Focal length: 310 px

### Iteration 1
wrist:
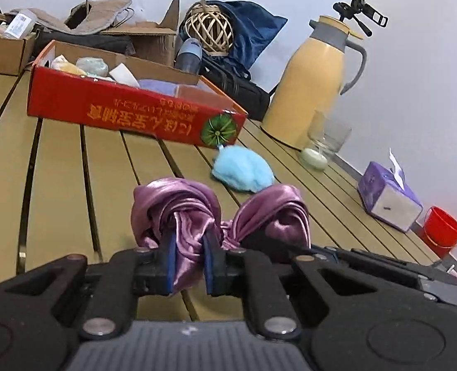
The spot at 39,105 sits 0.34 m from the camera.
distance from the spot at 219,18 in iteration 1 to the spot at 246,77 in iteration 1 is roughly 0.24 m

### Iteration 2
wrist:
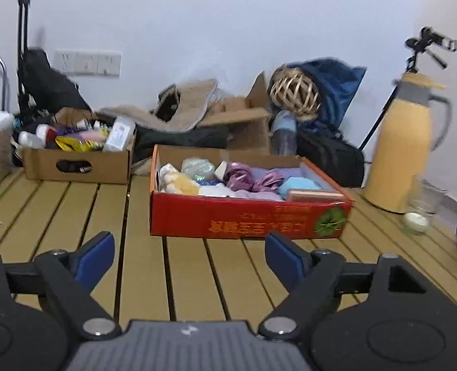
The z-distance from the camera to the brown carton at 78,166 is 0.55 m.
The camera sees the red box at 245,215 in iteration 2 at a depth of 0.45 m.
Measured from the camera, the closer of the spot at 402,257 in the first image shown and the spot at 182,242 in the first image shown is the spot at 182,242 in the first image shown.
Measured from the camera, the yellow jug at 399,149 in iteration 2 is 0.61 m away.
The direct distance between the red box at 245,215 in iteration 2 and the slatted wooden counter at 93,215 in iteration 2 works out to 0.24 m.
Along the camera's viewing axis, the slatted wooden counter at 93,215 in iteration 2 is 0.46 m out.
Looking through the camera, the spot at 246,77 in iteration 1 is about 1.07 m away.
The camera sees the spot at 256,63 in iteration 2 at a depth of 1.16 m.
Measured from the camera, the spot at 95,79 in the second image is 1.03 m away.
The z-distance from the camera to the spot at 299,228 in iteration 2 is 0.49 m.
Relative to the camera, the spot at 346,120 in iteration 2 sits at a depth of 1.36 m.
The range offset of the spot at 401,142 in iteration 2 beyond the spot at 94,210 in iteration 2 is 0.13 m.
